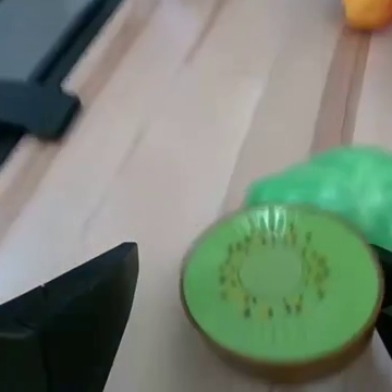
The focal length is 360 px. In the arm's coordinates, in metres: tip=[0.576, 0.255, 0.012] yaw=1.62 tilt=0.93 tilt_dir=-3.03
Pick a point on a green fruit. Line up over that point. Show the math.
Green fruit: pixel (345, 186)
Spot straight below the gripper: (250, 257)
Gap right in the picture ≈ 0.030 m
Gap up in the picture ≈ 0.019 m
Picture right, in the arm's axes = (cos(yaw), sin(yaw)) = (cos(1.62), sin(1.62)) = (-0.049, 0.999)
Picture up, in the arm's axes = (-sin(yaw), cos(yaw)) = (-0.999, -0.049)
Move = gap right · picture right + gap up · picture up = 0.030 · (-0.049, 0.999) + 0.019 · (-0.999, -0.049) = (-0.020, 0.029) m
Target = tip + move = (0.576, 0.255) + (-0.020, 0.029) = (0.556, 0.284) m
Distance to move = √((-0.020)² + 0.029²) = 0.035 m
Lined up to begin with (within 0.02 m)? 0.035 ≥ 0.02, so no
